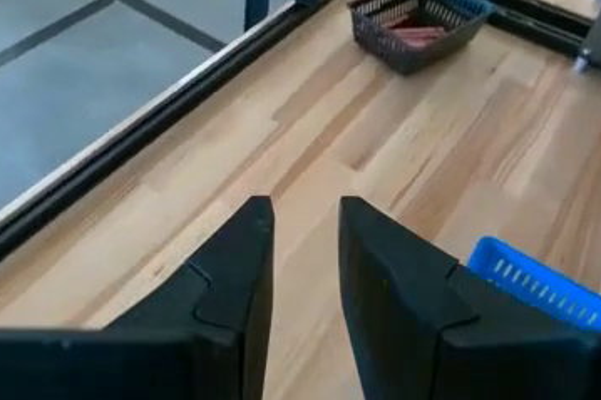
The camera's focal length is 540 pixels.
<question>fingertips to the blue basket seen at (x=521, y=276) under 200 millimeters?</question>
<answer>No</answer>
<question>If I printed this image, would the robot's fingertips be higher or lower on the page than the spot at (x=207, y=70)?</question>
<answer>Lower</answer>
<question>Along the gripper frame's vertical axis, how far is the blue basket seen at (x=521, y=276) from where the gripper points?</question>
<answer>Down 191 millimeters</answer>
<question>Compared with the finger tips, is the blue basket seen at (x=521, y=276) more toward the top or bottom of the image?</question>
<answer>Bottom</answer>
